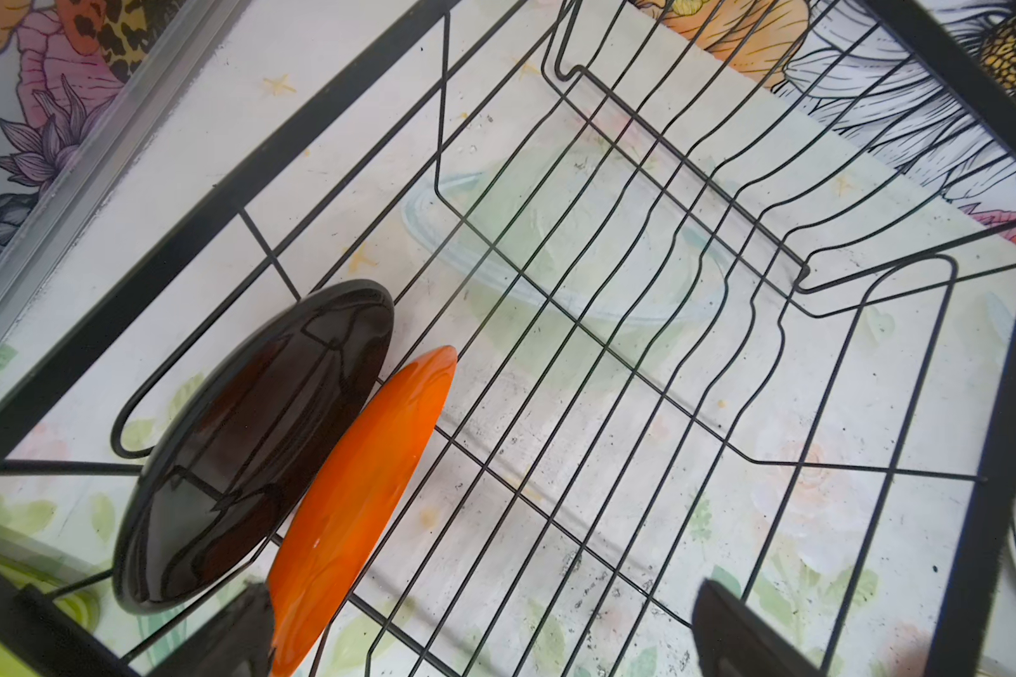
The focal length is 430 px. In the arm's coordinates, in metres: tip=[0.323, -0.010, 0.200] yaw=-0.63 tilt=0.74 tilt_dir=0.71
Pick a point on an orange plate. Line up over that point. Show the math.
Orange plate: at (393, 431)
Going straight down, the gripper lands at: (419, 529)
Offset right in the image ≈ -0.021 m
Offset up in the image ≈ 0.045 m
Image right, in the arm's axes = (cos(yaw), sin(yaw)) = (cos(-0.63), sin(-0.63)) = (0.808, -0.589)
Image up, in the arm's axes = (-sin(yaw), cos(yaw)) = (0.589, 0.808)
Move = offset right × image right + offset up × image up = -0.021 × (0.808, -0.589) + 0.045 × (0.589, 0.808) = (0.010, 0.049) m
Target = tip + move = (0.323, -0.010) + (0.010, 0.049) = (0.333, 0.039) m
Distance to move = √(0.010² + 0.049²) = 0.050 m
Lined up already (within 0.02 m)? 0.050 ≥ 0.02, so no
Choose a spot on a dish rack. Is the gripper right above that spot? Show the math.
Dish rack: at (739, 241)
Going straight down, the gripper lands at: (419, 529)
Offset right in the image ≈ 0.265 m
Offset up in the image ≈ 0.214 m
Image right, in the arm's axes = (cos(yaw), sin(yaw)) = (cos(-0.63), sin(-0.63)) = (0.808, -0.589)
Image up, in the arm's axes = (-sin(yaw), cos(yaw)) = (0.589, 0.808)
Move = offset right × image right + offset up × image up = 0.265 × (0.808, -0.589) + 0.214 × (0.589, 0.808) = (0.340, 0.017) m
Target = tip + move = (0.323, -0.010) + (0.340, 0.017) = (0.663, 0.007) m
Distance to move = √(0.340² + 0.017²) = 0.340 m
Lined up (within 0.02 m)? 0.340 ≥ 0.02, so no
